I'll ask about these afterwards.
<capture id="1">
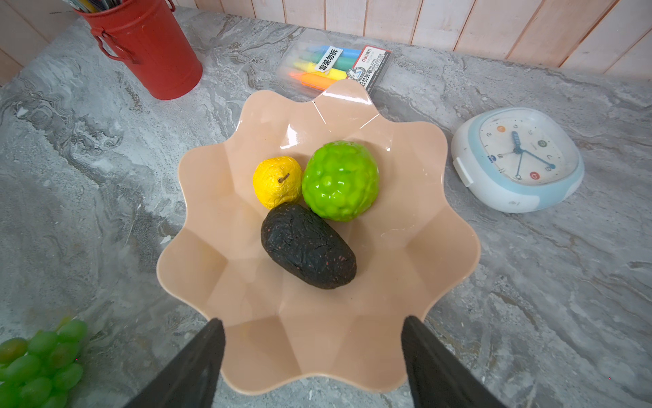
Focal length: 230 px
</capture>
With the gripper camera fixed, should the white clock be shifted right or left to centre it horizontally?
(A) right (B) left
B
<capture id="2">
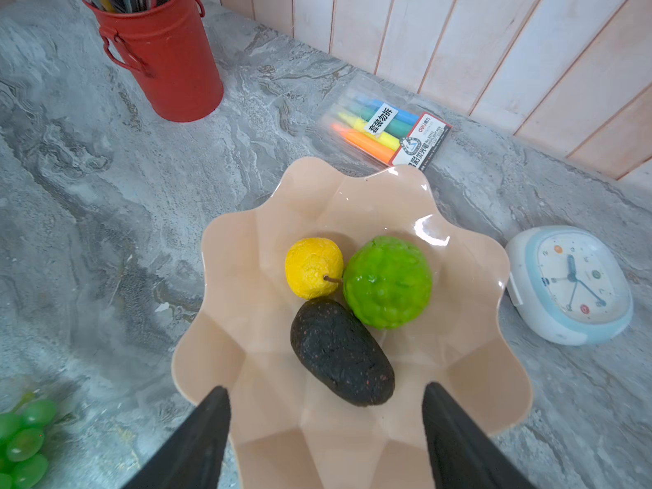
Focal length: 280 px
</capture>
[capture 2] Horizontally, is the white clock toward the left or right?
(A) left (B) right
B
